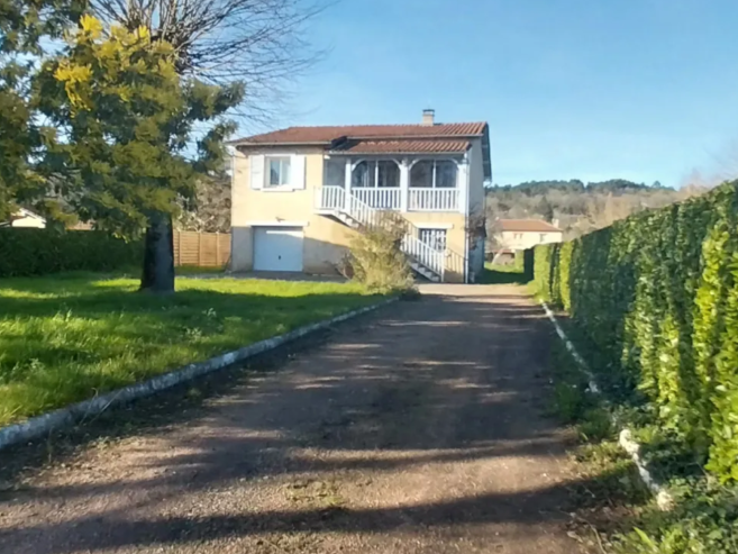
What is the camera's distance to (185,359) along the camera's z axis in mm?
8253

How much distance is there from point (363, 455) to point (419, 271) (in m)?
25.8

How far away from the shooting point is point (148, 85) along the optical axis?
9428 millimetres

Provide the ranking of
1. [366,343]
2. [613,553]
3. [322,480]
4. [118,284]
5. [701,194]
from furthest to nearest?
[118,284]
[366,343]
[701,194]
[322,480]
[613,553]

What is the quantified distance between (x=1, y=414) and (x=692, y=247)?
5.37 metres

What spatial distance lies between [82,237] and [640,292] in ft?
77.2

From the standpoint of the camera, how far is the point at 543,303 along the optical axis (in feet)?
70.0

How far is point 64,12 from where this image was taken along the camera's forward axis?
10.8 m

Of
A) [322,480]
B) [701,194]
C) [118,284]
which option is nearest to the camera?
[322,480]

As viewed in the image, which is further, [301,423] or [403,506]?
[301,423]

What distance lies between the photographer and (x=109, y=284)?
19834 millimetres

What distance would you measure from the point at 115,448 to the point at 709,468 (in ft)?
13.3

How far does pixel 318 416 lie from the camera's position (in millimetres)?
6644

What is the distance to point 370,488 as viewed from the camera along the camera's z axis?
476 centimetres

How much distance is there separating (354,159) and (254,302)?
60.3 ft

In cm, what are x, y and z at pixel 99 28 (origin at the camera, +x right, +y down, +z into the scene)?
(-337, -310, 923)

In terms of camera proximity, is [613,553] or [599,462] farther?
[599,462]

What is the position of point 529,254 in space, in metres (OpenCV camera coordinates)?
(8.69, -1.22, 39.90)

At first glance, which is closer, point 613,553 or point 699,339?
point 613,553

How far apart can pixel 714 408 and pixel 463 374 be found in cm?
450

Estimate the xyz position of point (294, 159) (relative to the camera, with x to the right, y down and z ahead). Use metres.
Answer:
(-3.31, -5.27, 32.99)

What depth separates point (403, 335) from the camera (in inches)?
512

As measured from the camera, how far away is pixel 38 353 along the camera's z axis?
7345 millimetres
